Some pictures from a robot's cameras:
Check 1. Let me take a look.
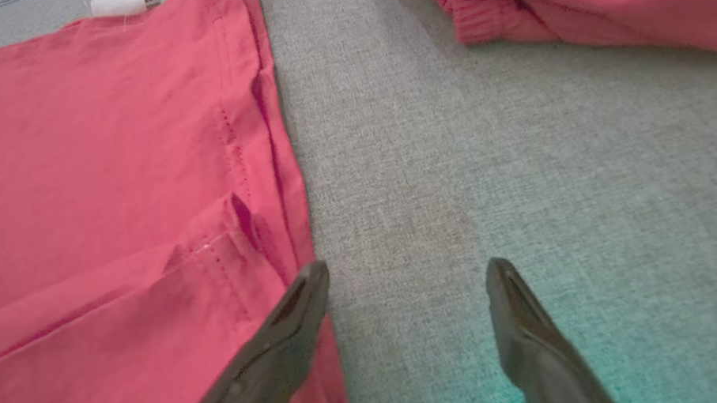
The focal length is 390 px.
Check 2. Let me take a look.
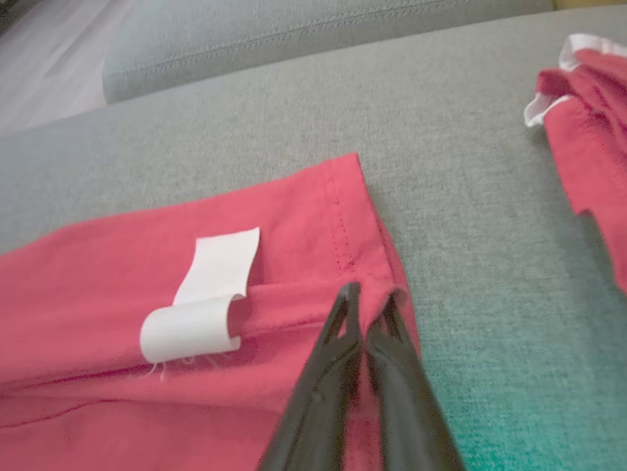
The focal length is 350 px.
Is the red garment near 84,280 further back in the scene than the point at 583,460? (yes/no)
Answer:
yes
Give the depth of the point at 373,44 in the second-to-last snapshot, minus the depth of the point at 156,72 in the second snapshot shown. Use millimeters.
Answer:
-260mm
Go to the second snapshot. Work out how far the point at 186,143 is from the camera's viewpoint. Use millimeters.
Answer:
217mm
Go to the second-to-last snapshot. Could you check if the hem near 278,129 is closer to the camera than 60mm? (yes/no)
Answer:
no
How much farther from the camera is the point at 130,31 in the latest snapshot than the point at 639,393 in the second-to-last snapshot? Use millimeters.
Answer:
383mm
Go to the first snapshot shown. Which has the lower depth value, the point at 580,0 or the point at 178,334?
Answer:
the point at 178,334
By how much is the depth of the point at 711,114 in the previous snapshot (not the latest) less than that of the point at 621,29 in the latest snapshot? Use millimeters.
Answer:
78mm
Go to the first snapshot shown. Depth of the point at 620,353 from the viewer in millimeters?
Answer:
88mm
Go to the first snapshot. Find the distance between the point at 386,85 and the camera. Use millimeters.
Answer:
153mm
